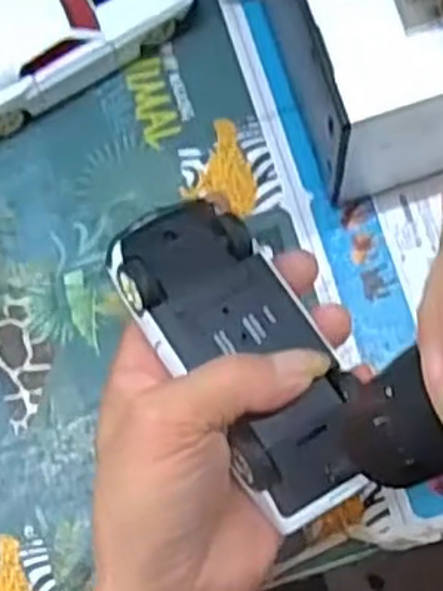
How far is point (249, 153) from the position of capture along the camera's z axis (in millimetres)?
398

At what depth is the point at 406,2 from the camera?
1.055 feet

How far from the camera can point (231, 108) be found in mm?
404

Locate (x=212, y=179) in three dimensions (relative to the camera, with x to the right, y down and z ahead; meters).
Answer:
(-0.004, -0.049, 0.395)

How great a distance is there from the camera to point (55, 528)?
1.187 feet

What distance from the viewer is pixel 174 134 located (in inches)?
15.87

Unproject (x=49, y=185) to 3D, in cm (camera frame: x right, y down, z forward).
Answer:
(-7.6, -4.7, 40.0)

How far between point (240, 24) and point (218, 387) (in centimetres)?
19.1

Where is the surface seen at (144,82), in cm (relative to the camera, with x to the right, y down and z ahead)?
(-3.4, -9.2, 41.0)

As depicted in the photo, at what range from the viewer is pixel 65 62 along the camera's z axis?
1.270 ft

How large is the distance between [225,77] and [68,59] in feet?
0.226

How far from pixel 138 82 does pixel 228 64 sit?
41 mm

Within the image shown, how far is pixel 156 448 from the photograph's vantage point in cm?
27.9

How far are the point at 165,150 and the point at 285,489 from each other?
170 mm

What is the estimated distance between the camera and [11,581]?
35.6cm

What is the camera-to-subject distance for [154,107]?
0.406 metres
